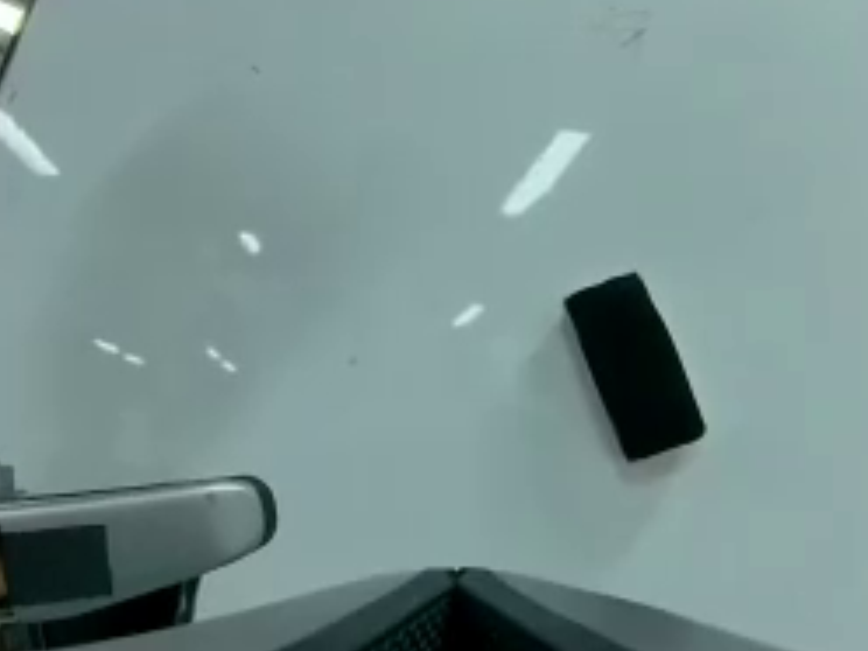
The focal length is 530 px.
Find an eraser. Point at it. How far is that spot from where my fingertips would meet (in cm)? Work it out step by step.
Where the fingertips would meet: pixel (439, 581), depth ≈ 10.7 cm
Eraser: pixel (635, 362), depth ≈ 30.6 cm
Forward = object depth - fingertip depth = 30.6 - 10.7 = 19.9 cm
Right of the fingertips ≈ 10.4 cm
Down from the fingertips ≈ -3.6 cm
Distance = sqrt(forward^2 + right^2 + down^2) = sqrt(19.9^2 + 10.4^2 + (-3.6)^2) = 22.7 cm
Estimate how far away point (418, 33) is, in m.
0.388
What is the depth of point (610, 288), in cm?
31.3
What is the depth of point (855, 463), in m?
0.295
